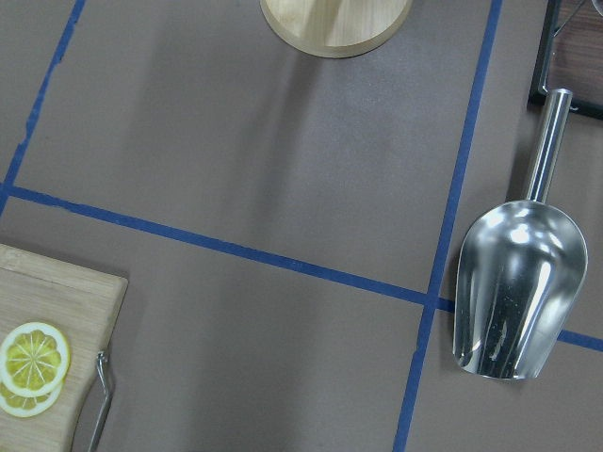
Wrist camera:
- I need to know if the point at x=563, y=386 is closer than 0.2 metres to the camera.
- No
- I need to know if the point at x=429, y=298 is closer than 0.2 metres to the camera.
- No
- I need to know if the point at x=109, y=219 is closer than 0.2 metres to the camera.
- No
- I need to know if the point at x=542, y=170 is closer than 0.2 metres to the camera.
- No
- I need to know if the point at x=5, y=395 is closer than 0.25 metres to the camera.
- No
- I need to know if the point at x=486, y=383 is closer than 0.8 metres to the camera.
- Yes
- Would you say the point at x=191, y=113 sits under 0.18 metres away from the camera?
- No
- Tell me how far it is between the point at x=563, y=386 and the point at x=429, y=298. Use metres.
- 0.131 metres
